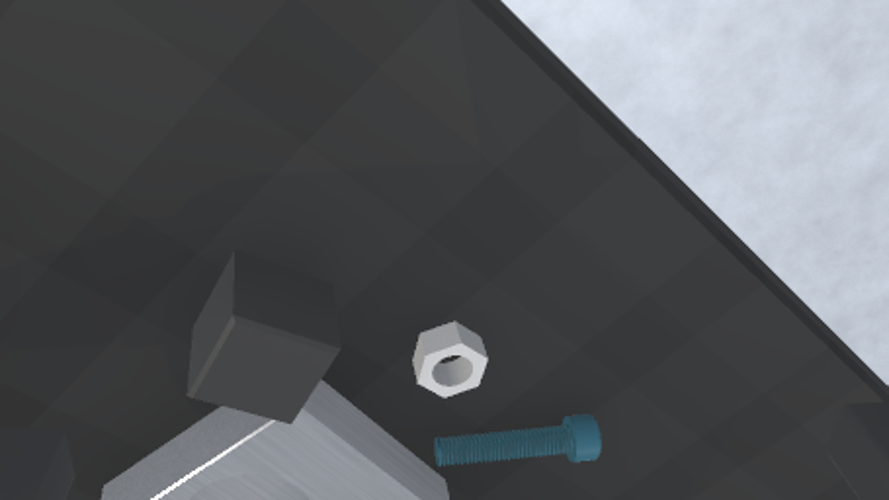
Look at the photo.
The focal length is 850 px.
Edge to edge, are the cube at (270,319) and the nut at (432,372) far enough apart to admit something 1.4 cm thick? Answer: yes
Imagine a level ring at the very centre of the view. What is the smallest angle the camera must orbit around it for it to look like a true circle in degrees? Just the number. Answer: 38
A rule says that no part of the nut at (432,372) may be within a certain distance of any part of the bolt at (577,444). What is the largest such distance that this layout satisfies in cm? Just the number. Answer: 1.9
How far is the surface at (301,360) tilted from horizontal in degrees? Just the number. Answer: 0
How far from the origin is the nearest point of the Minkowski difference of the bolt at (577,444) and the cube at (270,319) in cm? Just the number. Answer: 4.9
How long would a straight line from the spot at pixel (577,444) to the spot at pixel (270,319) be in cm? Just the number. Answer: 9.9
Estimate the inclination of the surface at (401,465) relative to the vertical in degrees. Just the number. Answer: 0
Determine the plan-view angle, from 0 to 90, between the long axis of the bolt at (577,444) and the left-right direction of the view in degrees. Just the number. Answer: 3
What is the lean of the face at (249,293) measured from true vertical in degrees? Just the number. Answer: 0
